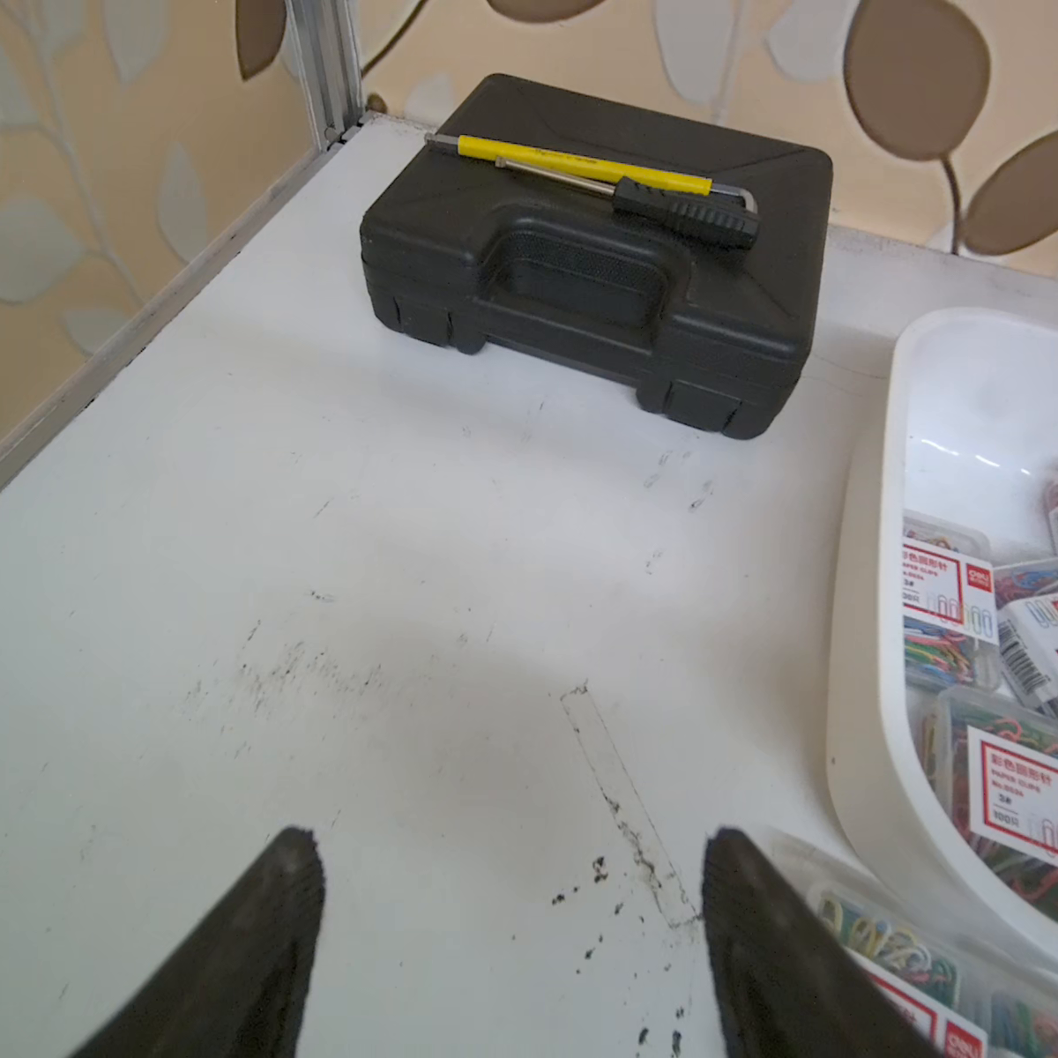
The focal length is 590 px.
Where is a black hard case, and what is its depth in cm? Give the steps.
Pixel: (508, 258)
Edge pixels: (378, 198), (815, 303)
Apparent size = √((815 − 378)² + (303 − 198)²) = 449 px
Actual size ≈ 22.3 cm
Depth = focal length × actual size / apparent size = 590 × 22.3 / 449 = 29.3 cm
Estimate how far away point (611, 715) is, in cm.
23.8
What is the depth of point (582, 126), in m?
0.35
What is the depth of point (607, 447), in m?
0.31
